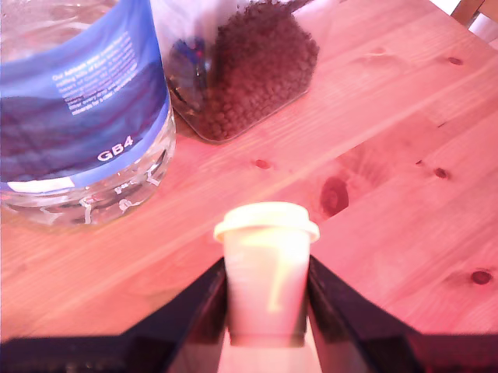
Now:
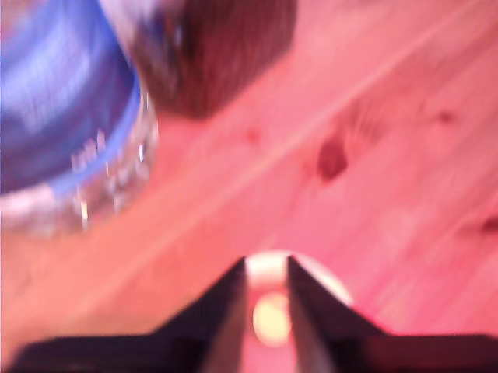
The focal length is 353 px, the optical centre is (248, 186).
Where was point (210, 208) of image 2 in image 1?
[213, 224]
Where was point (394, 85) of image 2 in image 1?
[397, 138]
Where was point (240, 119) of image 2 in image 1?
[253, 147]
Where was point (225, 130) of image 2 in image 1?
[237, 154]
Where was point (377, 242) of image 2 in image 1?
[370, 278]
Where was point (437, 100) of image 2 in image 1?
[435, 157]
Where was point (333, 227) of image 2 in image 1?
[329, 258]
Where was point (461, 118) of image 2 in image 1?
[456, 176]
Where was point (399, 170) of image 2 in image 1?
[396, 214]
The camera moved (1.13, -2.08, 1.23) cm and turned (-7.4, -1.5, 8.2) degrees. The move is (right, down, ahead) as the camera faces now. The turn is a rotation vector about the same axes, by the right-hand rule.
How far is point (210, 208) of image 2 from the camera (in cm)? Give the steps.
Same point in image 1: (213, 224)
Lens distortion: small
Corrected for the turn = (213, 224) rotated by (7.4, 1.5, -8.2) degrees = (225, 182)
Disparity in y = 182 - 208 = -26 px
Pixels from centre = 182 - 186 = -4 px
Depth = (focal length * move down - pixels from centre * move ahead) / disparity = (353 * (-2.08) - (-4) * 1.23) / (-26) = (-734.24 - (-4.92)) / (-26) = -729.32 / (-26) = 28.1 cm
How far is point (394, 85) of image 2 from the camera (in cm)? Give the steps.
Same point in image 1: (397, 138)
Lens distortion: small
Corrected for the turn = (397, 138) rotated by (7.4, 1.5, -8.2) degrees = (401, 67)
Disparity in y = 67 - 85 = -18 px
Pixels from centre = 67 - 186 = -119 px
Depth = (focal length * move down - pixels from centre * move ahead) / disparity = (353 * (-2.08) - (-119) * 1.23) / (-18) = (-734.24 - (-146.37)) / (-18) = -587.87 / (-18) = 32.7 cm
